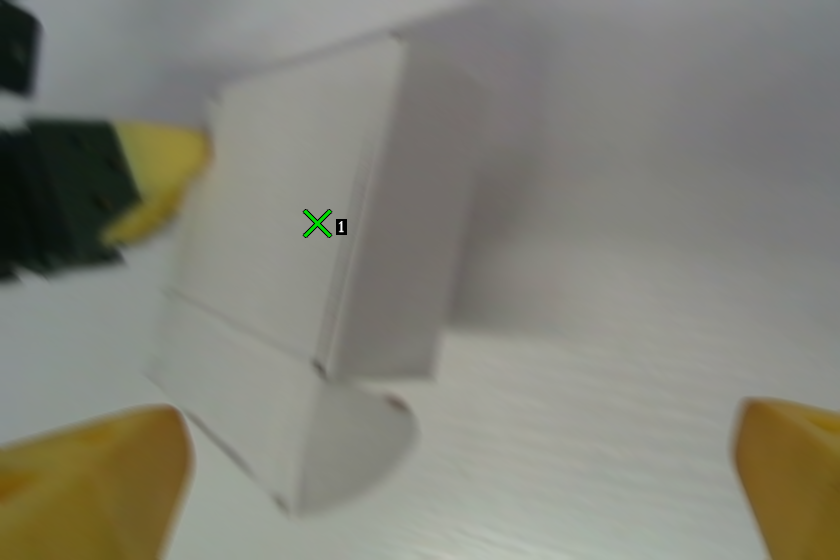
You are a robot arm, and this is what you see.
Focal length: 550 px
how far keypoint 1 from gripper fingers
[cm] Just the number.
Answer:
8.7
